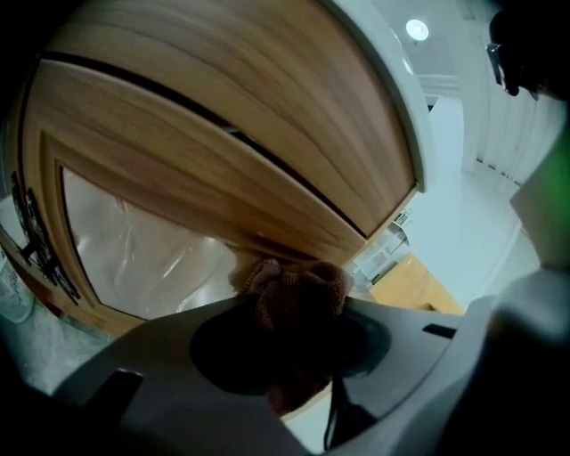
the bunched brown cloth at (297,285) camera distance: 9.1cm
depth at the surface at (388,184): 8.4cm
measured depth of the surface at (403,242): 149.8cm
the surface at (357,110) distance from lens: 4.8cm
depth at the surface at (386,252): 158.8cm
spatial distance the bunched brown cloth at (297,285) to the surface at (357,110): 10.9cm
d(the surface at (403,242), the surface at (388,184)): 210.6cm
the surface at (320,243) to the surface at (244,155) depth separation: 5.2cm
